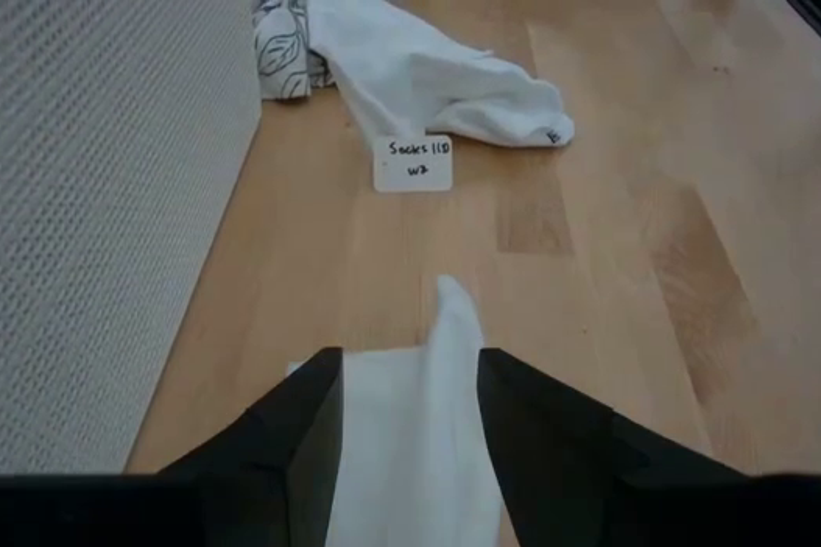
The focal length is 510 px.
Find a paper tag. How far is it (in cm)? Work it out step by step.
Pixel: (413, 161)
Edges: (374, 163), (452, 163)
Size in pixels = 452 - 374 = 78 px
Physical size ~ 4.9 cm
Depth = focal length * physical size / size in pixels = 510 * 4.9 / 78 = 32.0 cm
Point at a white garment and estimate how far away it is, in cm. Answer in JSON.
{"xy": [422, 84], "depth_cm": 32.8}
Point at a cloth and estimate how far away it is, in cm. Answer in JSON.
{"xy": [416, 505], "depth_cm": 19.0}
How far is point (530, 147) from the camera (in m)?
0.34
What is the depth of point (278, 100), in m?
0.38
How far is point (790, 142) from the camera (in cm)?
34.0
